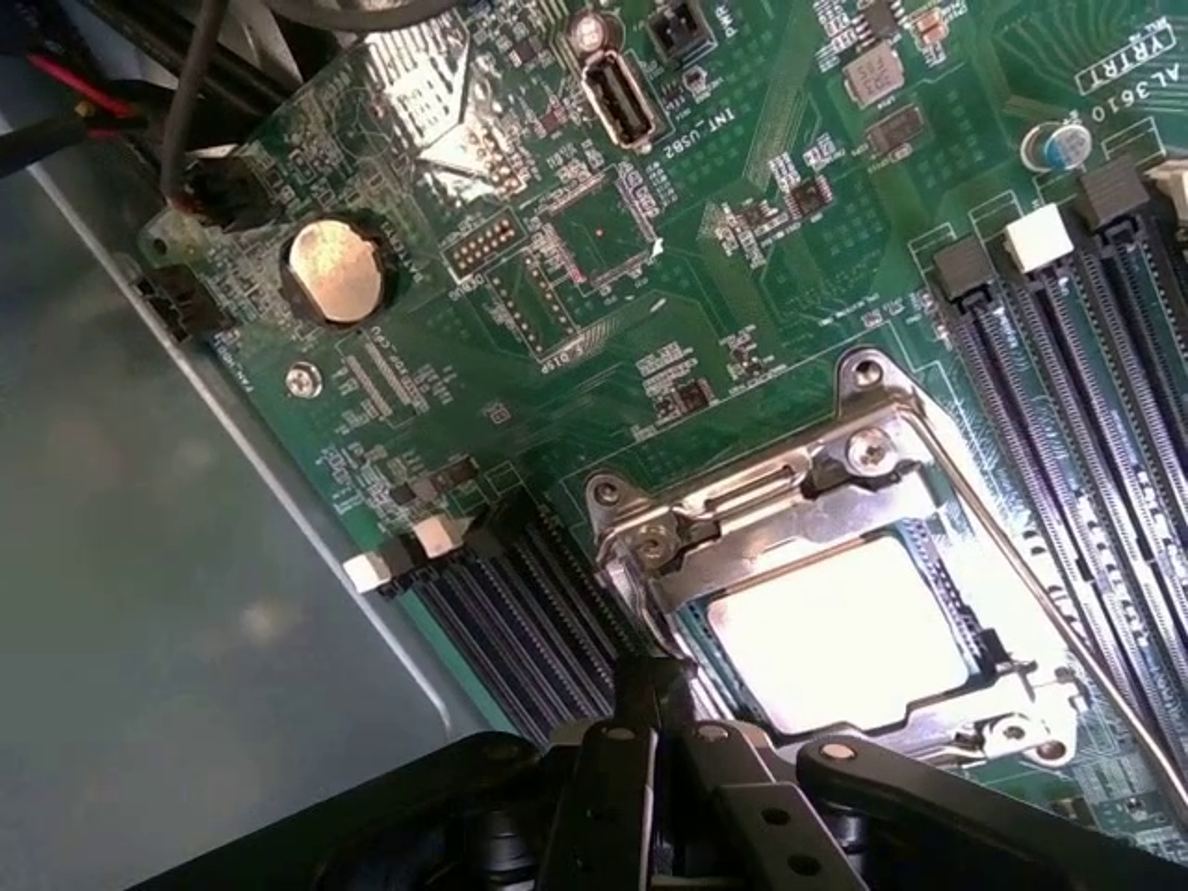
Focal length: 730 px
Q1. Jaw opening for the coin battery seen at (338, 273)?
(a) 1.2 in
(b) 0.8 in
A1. b

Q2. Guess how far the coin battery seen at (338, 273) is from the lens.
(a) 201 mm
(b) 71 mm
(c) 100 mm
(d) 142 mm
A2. d

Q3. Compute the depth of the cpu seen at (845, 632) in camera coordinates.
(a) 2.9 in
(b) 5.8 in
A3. b

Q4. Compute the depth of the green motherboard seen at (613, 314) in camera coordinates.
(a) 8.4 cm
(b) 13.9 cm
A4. b

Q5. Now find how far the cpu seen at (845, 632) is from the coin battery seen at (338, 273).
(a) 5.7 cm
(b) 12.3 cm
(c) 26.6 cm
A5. b

